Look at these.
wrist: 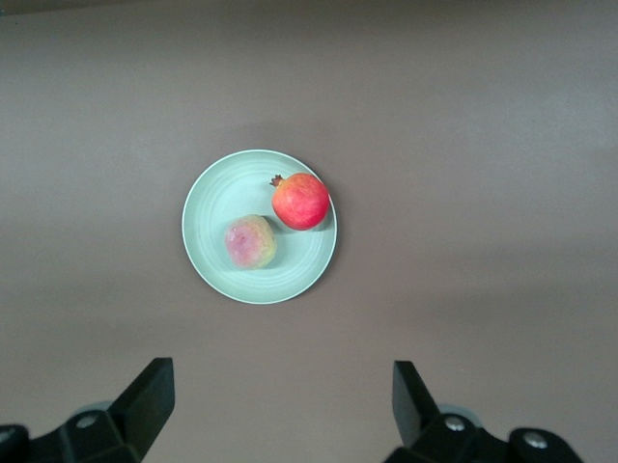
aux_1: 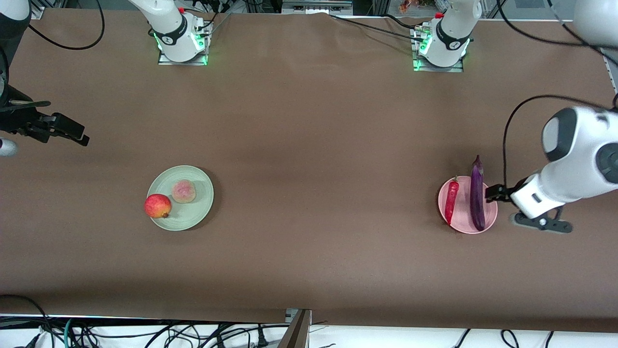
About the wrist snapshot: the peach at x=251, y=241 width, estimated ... 66 mm
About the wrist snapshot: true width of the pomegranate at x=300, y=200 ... 78 mm
